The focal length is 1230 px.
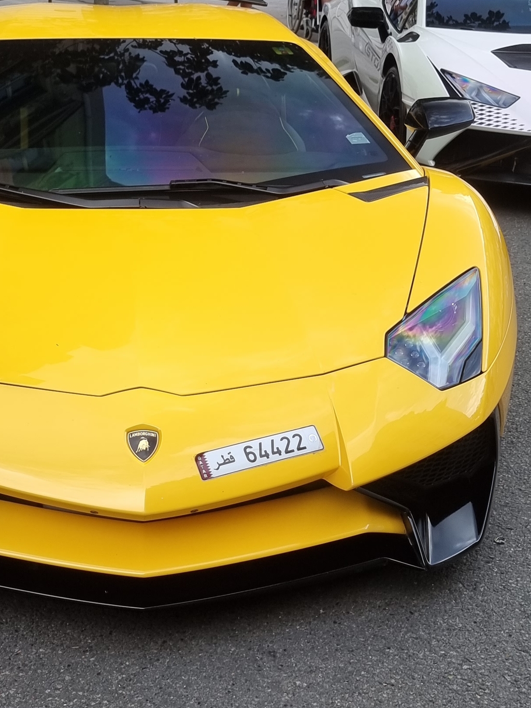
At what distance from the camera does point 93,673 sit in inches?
106

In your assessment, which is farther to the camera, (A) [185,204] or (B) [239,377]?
(A) [185,204]

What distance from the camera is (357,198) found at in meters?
3.56

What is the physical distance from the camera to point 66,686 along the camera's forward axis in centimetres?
266

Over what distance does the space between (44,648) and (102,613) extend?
17 cm

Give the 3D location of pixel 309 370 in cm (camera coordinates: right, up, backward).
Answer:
(10, -4, -282)

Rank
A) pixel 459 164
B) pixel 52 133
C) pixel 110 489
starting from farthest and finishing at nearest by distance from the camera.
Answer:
pixel 459 164 > pixel 52 133 > pixel 110 489

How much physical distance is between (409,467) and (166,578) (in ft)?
2.00

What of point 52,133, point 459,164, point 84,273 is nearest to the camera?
point 84,273

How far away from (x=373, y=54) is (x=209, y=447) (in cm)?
554

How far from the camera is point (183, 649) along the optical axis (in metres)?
2.80

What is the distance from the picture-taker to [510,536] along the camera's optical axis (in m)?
3.45

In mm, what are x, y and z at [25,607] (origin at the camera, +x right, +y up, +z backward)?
(-572, -604, -2912)

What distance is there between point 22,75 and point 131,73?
1.15 feet

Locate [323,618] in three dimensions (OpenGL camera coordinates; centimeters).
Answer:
(13, -62, -297)

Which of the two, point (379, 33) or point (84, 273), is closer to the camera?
point (84, 273)

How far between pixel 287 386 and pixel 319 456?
0.59 ft

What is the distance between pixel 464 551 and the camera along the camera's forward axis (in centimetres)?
295

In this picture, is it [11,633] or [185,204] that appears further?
[185,204]

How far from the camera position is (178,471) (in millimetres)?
2575

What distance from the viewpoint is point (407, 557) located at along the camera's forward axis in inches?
113

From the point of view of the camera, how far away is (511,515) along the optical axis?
3.56 metres

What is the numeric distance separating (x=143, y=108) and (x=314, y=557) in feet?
5.45
